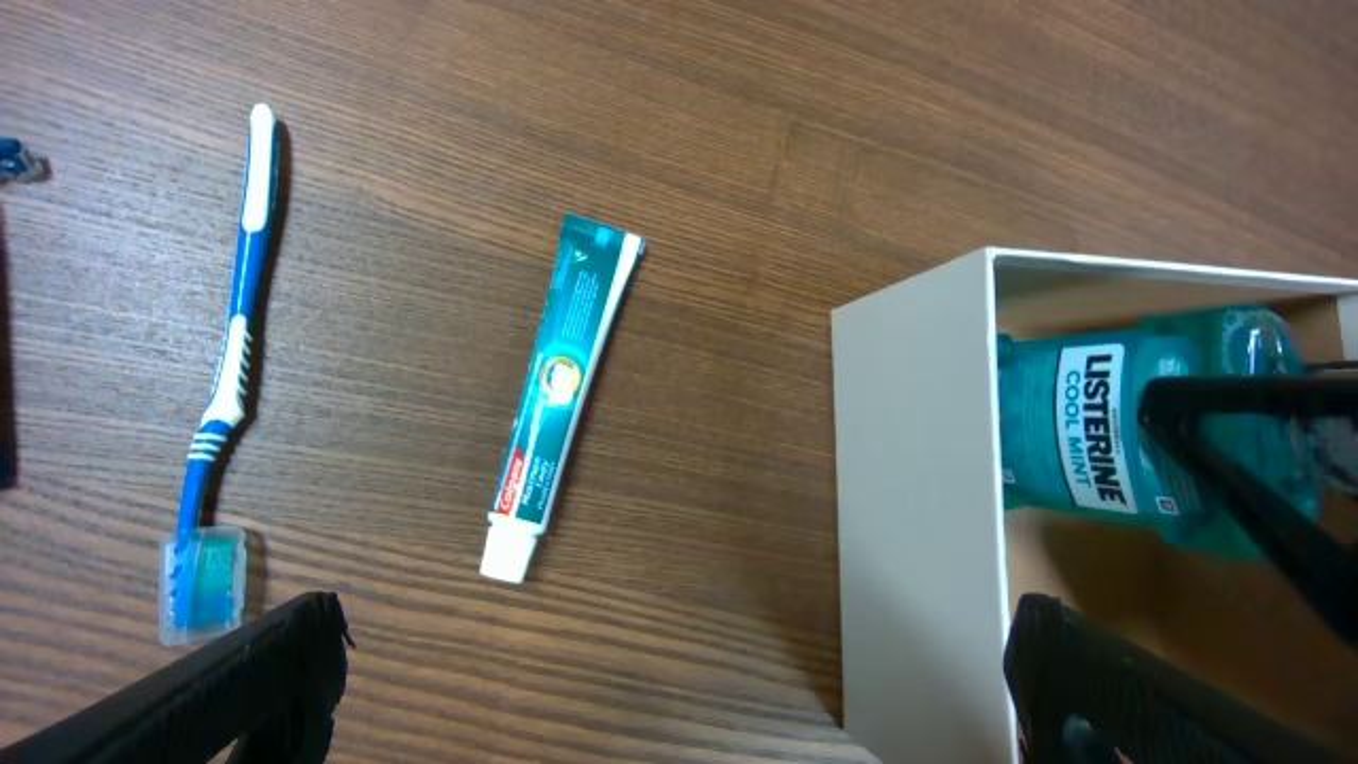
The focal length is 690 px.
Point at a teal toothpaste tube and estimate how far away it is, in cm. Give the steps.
Location: (597, 251)
Edges: (515, 581), (606, 226)
Size in pixels = √((606 − 515)² + (581 − 226)²) = 366 px
Physical size ≈ 14.2 cm
Distance = focal length × physical size / size in pixels = 690 × 14.2 / 366 = 26.8 cm
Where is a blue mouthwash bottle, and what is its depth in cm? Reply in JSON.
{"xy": [1087, 467], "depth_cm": 22.1}
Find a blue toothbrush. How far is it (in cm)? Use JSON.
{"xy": [204, 550], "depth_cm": 22.3}
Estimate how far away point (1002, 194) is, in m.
0.35
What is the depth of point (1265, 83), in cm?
41.6
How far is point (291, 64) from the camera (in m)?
0.26
